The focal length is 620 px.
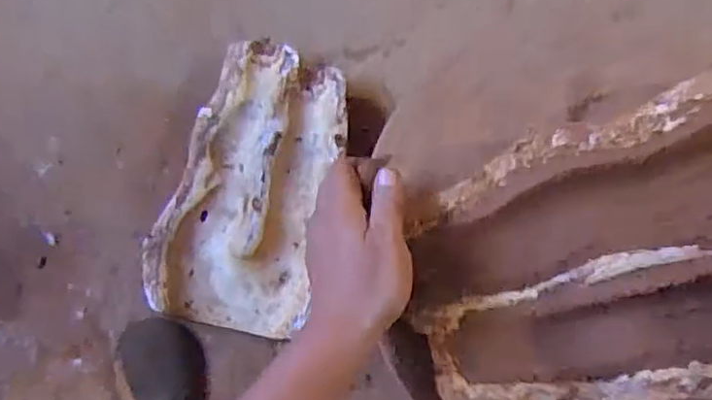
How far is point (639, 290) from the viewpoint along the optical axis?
0.425 m

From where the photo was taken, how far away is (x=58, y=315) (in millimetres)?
784

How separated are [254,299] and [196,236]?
105mm

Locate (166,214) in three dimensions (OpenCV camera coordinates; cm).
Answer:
(-23.1, 1.8, 75.4)

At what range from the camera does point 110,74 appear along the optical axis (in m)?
0.830

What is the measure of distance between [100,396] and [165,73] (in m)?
0.426

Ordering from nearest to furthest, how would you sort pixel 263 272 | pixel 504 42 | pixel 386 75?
pixel 504 42 → pixel 263 272 → pixel 386 75

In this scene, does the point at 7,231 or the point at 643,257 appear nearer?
the point at 643,257

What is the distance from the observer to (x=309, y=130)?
778mm

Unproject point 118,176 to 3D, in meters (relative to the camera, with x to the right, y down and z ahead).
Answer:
(-0.313, -0.030, 0.817)

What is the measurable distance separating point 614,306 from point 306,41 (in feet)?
1.873

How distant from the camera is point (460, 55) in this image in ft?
1.717

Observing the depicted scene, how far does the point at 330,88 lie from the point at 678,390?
522 mm

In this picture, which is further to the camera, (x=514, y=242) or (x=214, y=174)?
(x=214, y=174)

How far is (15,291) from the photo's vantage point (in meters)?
0.797

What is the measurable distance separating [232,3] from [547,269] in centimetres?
60.5

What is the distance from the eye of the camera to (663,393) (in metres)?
0.418

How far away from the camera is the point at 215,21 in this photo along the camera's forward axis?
86.0 cm

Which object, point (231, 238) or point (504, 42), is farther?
point (231, 238)

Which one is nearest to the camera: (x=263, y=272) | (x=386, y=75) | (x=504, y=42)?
(x=504, y=42)

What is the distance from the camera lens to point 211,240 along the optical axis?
768 millimetres

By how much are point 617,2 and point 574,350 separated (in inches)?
23.45

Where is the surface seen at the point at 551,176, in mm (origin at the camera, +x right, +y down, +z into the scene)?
(140, -16, 450)
